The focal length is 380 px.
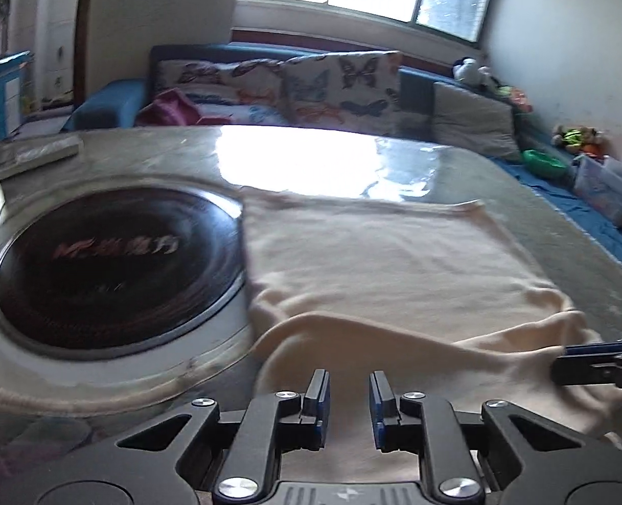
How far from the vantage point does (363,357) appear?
189mm

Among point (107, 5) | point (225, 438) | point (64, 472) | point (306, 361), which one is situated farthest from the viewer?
point (107, 5)

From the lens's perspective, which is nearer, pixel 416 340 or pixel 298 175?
pixel 416 340

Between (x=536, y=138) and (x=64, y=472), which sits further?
(x=536, y=138)

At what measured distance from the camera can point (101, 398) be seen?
17.2 centimetres

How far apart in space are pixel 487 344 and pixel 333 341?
0.12 metres

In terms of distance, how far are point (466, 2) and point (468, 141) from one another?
160.7 cm

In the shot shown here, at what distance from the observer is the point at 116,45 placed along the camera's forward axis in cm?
153.4

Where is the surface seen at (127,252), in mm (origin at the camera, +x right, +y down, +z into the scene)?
(-151, -3, 286)

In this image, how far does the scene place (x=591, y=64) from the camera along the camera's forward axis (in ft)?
5.65

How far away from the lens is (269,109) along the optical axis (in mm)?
1701

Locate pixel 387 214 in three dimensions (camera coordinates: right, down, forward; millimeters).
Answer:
(78, -40, 383)

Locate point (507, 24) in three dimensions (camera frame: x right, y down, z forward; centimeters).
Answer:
(150.0, -189.9, 236.0)

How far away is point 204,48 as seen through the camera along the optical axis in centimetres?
162.1

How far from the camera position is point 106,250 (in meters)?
0.28

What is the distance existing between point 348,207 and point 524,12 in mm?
3013

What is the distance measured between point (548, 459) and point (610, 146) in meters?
2.48

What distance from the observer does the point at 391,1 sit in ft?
7.92

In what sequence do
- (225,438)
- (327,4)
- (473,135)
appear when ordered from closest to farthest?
(225,438) < (473,135) < (327,4)

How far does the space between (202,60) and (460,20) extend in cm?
222.0

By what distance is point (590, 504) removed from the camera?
0.133 ft

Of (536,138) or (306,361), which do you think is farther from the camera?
(536,138)

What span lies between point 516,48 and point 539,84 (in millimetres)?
412
